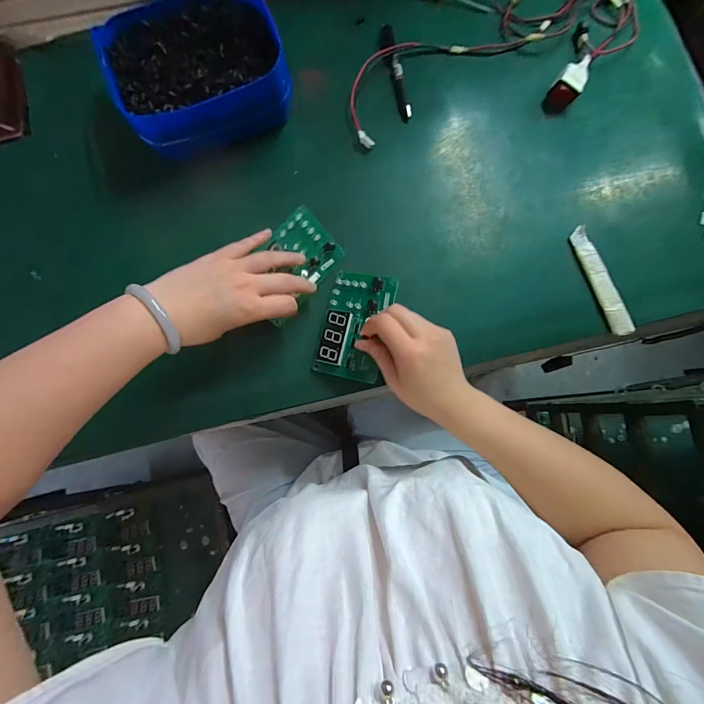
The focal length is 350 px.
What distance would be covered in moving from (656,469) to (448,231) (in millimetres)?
510

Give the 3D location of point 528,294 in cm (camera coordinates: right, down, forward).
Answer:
(20.8, -7.0, 41.0)

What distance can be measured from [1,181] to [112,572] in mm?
801

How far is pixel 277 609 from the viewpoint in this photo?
20.8 centimetres

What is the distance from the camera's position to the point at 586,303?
1.346 ft

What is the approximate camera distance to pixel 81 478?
3.590 feet

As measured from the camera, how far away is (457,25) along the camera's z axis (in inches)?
18.82

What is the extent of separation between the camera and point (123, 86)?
1.257 ft

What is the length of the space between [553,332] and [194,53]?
545mm

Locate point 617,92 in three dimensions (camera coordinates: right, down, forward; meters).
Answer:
(0.348, -0.342, 0.448)

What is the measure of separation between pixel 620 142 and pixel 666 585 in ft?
1.622

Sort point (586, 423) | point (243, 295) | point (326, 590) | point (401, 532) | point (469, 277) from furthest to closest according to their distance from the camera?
point (586, 423)
point (469, 277)
point (243, 295)
point (401, 532)
point (326, 590)

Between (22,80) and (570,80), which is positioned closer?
(570,80)

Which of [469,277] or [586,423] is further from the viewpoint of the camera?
[586,423]

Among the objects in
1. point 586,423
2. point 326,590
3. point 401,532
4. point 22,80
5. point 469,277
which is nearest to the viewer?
point 326,590

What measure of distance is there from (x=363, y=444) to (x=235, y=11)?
0.579 m

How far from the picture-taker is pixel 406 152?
1.501ft

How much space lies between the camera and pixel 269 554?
9.69 inches

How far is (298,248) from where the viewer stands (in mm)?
393

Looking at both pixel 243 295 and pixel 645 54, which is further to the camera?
pixel 645 54

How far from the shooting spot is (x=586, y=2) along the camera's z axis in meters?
0.460

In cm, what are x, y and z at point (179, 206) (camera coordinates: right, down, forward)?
(-26.2, -22.3, 52.0)

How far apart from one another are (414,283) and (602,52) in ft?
1.340
